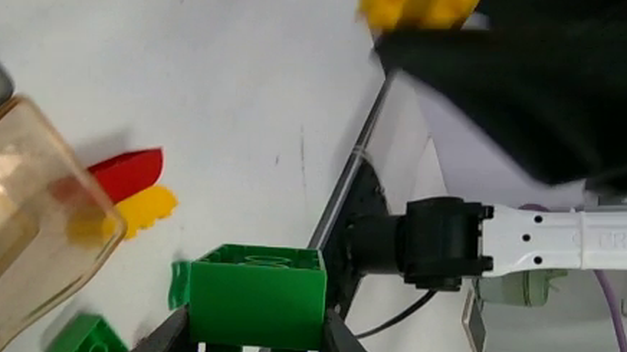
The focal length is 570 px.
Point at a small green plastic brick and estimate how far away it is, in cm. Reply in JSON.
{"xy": [85, 346], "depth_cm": 31.1}
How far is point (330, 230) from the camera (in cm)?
57.1
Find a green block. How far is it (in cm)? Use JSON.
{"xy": [255, 296], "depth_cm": 13.0}
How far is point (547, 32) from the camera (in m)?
0.146
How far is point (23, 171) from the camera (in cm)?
27.0
